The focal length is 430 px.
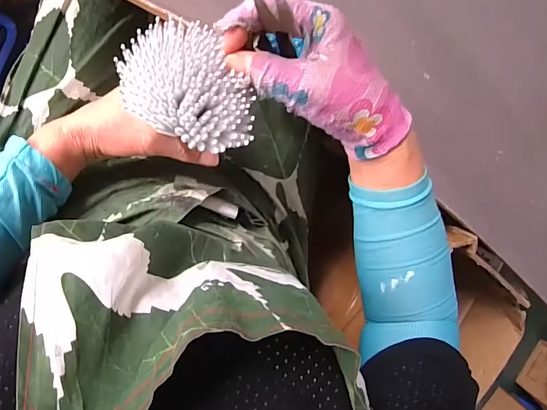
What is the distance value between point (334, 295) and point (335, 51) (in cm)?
41.5

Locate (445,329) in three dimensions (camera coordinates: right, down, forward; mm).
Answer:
(150, 101, 325)

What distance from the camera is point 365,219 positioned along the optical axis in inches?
12.80

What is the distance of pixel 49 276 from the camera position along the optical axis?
190 millimetres

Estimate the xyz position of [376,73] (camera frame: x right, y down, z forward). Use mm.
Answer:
(71, -82, 264)

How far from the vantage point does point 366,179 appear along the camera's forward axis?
307 mm

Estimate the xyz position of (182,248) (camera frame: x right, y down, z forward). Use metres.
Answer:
(-0.062, 0.030, 0.285)

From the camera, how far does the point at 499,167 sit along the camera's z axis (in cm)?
56.5

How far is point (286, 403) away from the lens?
0.699ft

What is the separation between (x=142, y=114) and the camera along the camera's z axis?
247 mm

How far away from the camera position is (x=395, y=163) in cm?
28.6

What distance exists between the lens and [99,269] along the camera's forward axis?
20.2 cm

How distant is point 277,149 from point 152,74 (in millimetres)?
209

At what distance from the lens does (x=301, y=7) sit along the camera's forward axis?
0.796 feet

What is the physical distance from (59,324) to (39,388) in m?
0.033
